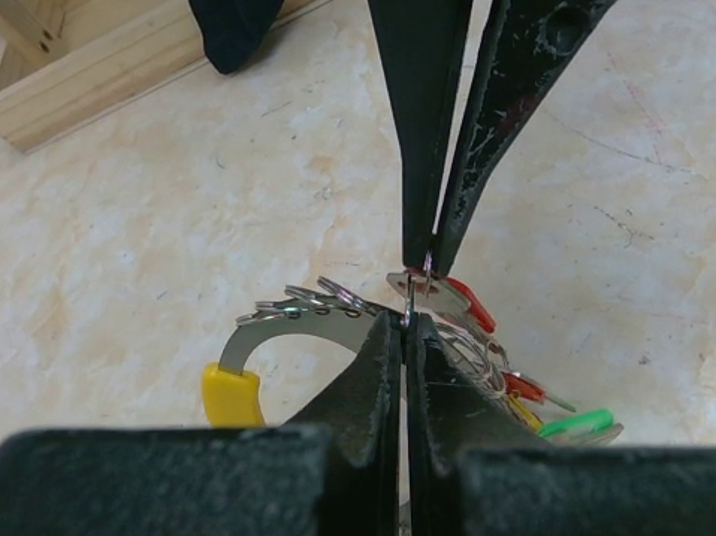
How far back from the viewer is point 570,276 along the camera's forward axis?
262 mm

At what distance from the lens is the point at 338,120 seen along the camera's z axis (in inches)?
15.19

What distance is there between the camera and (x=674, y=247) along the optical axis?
248 millimetres

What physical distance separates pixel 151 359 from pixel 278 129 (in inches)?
6.80

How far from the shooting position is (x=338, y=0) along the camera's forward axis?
46.1 cm

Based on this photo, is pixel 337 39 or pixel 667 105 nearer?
pixel 667 105

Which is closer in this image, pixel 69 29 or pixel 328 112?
pixel 328 112

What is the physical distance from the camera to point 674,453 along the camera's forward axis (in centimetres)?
3.3

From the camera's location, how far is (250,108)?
1.421 feet

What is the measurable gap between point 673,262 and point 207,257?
0.26 meters

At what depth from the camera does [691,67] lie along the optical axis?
0.29 m

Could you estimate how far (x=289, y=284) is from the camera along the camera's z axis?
1.085 ft

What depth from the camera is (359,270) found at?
31.5cm

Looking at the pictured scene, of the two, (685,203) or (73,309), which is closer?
(685,203)

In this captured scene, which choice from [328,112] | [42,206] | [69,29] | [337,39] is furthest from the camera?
[69,29]

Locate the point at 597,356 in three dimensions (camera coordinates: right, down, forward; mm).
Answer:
(101, 37, 239)

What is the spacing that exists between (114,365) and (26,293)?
12.3 centimetres

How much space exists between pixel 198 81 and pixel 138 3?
185mm

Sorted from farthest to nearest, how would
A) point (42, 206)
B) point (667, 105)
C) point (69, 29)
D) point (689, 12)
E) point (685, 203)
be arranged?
point (69, 29)
point (42, 206)
point (689, 12)
point (667, 105)
point (685, 203)

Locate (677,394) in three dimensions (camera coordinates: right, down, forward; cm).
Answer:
(12.4, 5.0, 21.8)

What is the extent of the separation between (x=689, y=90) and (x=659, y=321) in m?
0.13

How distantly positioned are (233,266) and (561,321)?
195 mm

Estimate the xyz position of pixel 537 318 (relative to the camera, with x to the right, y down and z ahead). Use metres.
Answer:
(0.081, 0.023, 0.258)
